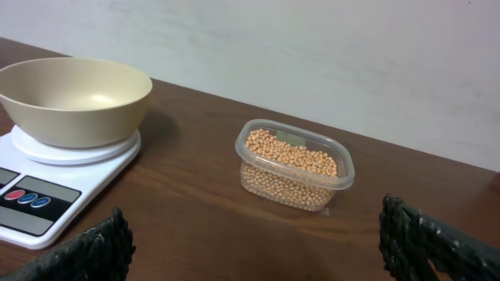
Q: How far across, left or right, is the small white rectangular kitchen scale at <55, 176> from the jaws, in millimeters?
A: left: 215 millimeters
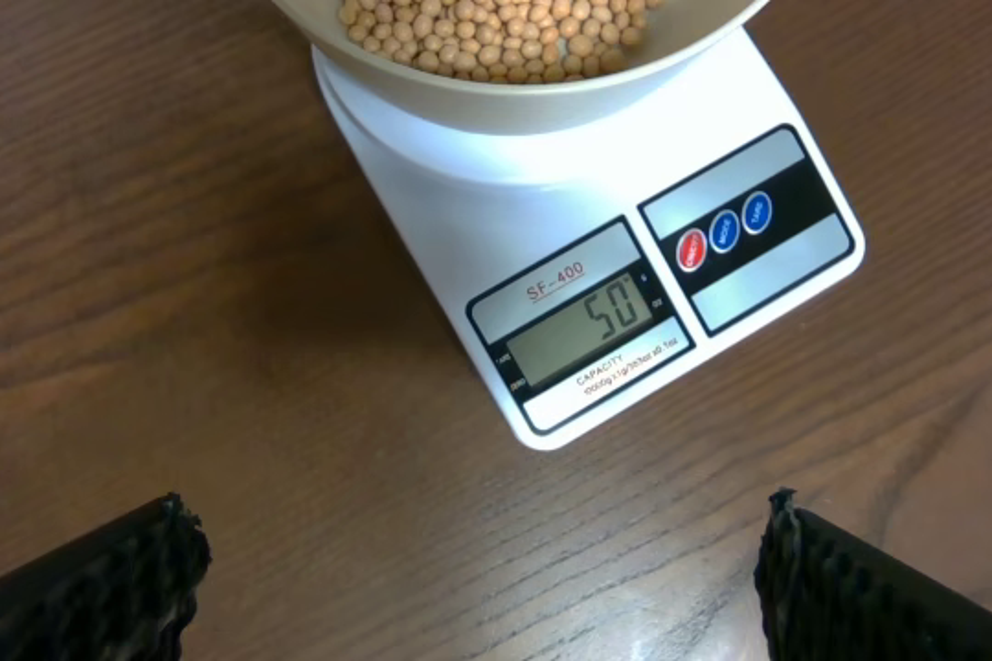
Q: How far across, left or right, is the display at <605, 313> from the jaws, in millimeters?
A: right: 43 millimeters
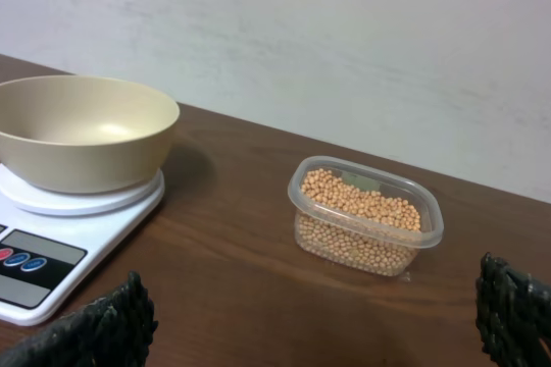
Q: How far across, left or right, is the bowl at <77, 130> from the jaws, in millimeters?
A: left: 258 millimeters
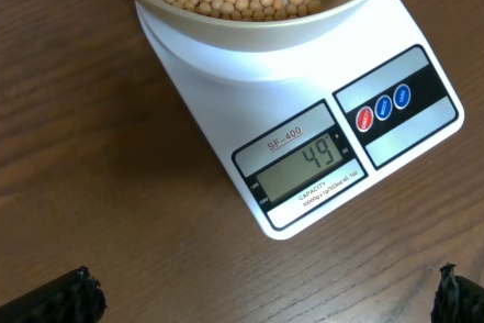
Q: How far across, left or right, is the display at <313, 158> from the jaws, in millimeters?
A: right: 26 millimeters
